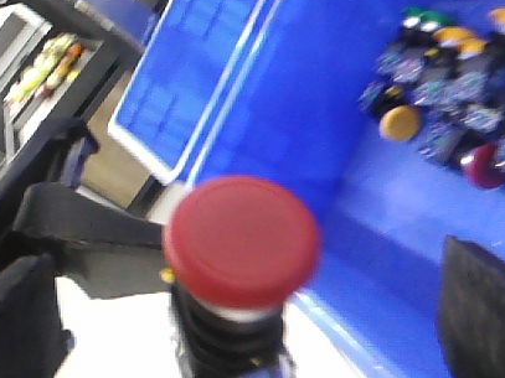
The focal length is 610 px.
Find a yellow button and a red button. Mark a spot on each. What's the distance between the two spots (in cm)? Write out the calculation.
Yellow button: pixel (401, 123), depth ≈ 59.7 cm
Red button: pixel (241, 239), depth ≈ 14.9 cm
Difference across the image ≈ 16.3 cm
Depth difference = 59.7 − 14.9 = 44.8 cm
Straight-line distance = √(difference across the image² + depth difference²) = √(16.3² + 44.8²) = 47.7 cm
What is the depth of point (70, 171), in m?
0.238
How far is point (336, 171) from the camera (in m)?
0.667
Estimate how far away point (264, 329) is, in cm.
16.1
